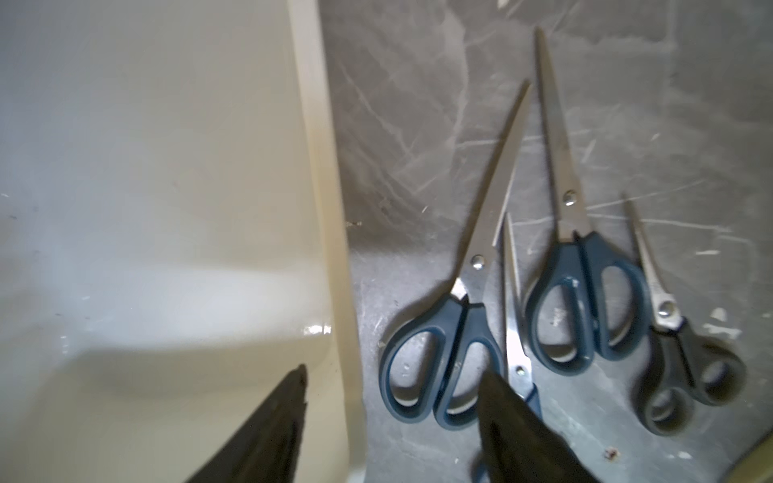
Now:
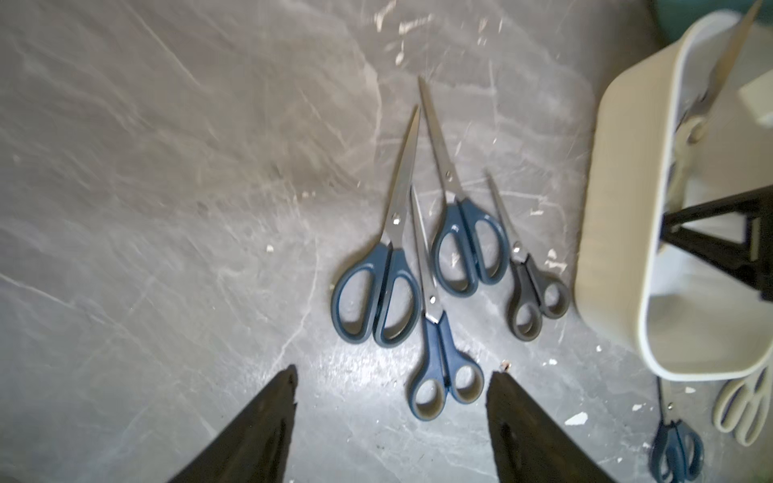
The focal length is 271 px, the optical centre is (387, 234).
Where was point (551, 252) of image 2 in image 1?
[718, 312]
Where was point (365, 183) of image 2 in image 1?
[434, 208]
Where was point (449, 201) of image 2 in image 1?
[564, 235]
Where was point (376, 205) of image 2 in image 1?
[449, 240]
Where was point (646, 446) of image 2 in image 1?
out of view
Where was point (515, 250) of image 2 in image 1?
[661, 312]
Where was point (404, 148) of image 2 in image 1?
[500, 154]
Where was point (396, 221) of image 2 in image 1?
[478, 265]
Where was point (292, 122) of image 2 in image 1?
[330, 118]
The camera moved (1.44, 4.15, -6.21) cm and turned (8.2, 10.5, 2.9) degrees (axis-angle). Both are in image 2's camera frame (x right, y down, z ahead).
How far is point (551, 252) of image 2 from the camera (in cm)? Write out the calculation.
Same point in image 1: (718, 312)
Lens distortion: small
Corrected for the turn = (718, 312) rotated by (-8.2, -10.5, -2.9) degrees = (630, 324)
Disparity in x = 630 − 551 = 79 px
Pixels from centre = 630 − 387 = 243 px
Depth = (focal length × move right − pixels from centre × move ahead) / disparity = (271 × 1.44 − 243 × (-6.21)) / 79 = (390.24 − (-1509.03)) / 79 = 1899.27 / 79 = 24.0 cm
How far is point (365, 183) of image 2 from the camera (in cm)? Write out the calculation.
Same point in image 1: (434, 208)
Lens distortion: small
Corrected for the turn = (434, 208) rotated by (-8.2, -10.5, -2.9) degrees = (383, 246)
Disparity in y = 246 − 183 = 63 px
Pixels from centre = 246 − 234 = 12 px
Depth = (focal length × move down − pixels from centre × move ahead) / disparity = (271 × 4.15 − 12 × (-6.21)) / 63 = (1124.65 − (-74.52)) / 63 = 1199.17 / 63 = 19.0 cm
